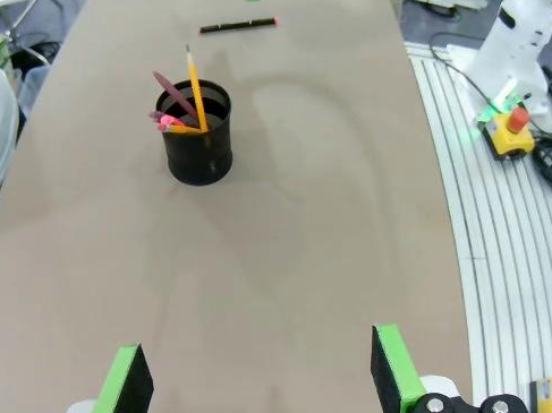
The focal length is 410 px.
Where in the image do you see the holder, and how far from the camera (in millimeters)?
(195, 145), 430 millimeters

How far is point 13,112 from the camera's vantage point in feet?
1.95

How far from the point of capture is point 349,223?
48.8cm

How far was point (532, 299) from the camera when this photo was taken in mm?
599

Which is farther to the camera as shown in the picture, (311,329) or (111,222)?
(111,222)

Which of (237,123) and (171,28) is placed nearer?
(237,123)

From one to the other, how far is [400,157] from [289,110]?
6.58 inches

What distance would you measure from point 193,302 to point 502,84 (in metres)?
0.74

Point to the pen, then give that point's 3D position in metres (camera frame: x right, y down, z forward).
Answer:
(238,25), at (-0.060, -0.306, 0.646)

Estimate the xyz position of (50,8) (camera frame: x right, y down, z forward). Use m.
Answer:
(-1.409, -1.294, 2.136)

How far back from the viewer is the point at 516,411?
3.26 inches

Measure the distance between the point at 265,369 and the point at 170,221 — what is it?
7.97 inches

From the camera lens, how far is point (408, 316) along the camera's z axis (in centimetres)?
43.7

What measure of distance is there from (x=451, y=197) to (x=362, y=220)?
0.925ft

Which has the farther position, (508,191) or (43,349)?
(508,191)

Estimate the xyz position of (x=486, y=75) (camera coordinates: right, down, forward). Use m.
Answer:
(0.448, -0.283, 0.767)

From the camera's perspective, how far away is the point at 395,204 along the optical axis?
19.97 inches

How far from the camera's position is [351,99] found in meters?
0.59

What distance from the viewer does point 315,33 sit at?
0.66 meters
